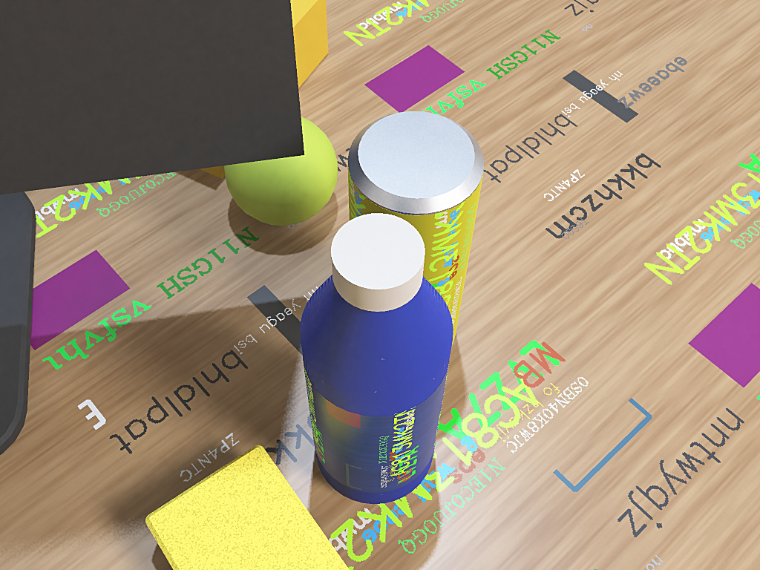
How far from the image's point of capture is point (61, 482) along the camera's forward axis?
39.0 cm

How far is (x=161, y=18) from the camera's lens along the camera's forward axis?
305 mm

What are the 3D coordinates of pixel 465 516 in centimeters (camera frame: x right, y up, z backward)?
(3.9, -10.5, -38.4)

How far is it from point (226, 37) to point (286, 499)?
18.8cm

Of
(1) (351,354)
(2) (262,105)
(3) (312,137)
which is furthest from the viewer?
(3) (312,137)

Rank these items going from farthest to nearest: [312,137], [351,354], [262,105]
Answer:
[312,137] → [262,105] → [351,354]

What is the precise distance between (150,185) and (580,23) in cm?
30.5

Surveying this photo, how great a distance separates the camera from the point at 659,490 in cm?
39.1

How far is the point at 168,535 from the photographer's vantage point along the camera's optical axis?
0.348 metres

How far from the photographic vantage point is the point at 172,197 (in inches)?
19.07

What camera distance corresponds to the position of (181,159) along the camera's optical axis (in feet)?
1.199

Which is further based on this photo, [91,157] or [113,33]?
[91,157]

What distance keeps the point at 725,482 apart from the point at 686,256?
12.9cm

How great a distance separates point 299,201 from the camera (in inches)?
17.31

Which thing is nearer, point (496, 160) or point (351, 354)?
point (351, 354)

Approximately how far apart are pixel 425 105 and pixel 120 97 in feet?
0.783

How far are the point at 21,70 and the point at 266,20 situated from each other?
0.303ft

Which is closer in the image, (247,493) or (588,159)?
(247,493)

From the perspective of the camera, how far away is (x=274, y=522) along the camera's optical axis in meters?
0.352

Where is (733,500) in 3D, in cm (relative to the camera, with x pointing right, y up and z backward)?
(16.3, -9.9, -38.9)

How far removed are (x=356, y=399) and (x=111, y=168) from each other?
0.504 ft

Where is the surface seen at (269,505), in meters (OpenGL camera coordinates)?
(-0.047, -0.093, -0.356)

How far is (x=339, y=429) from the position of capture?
0.326m
